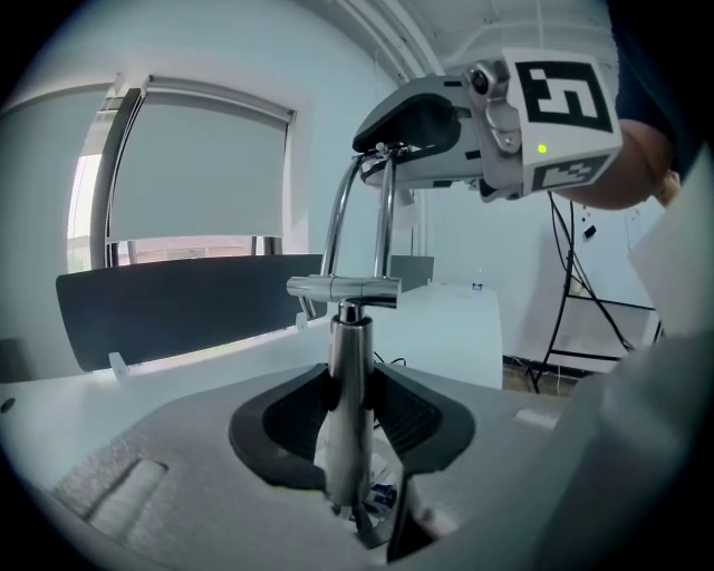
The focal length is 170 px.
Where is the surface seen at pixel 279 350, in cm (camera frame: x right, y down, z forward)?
(-21.3, 18.8, 43.0)

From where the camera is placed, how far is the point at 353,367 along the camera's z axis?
9.2cm

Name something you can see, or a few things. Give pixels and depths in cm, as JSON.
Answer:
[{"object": "short crossbar", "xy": [341, 288], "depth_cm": 9.0}]

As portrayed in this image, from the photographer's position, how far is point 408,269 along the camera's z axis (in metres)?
1.122

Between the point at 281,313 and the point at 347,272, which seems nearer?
the point at 281,313

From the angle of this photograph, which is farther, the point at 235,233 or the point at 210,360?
the point at 235,233

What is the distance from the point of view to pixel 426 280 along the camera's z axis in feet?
4.635

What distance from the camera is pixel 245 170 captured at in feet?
1.801

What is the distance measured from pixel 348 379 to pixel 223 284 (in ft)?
1.457

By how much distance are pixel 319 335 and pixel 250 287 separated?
10.25 inches

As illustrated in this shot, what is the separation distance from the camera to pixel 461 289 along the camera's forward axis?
4.104ft

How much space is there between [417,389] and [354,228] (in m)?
0.827

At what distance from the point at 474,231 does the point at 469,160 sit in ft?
5.237

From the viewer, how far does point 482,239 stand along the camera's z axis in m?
1.267

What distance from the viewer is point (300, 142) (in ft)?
1.962

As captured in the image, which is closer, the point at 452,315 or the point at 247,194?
the point at 247,194

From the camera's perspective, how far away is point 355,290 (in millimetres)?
88

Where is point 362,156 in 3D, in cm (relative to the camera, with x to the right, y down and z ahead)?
(0.6, -12.1, 13.8)
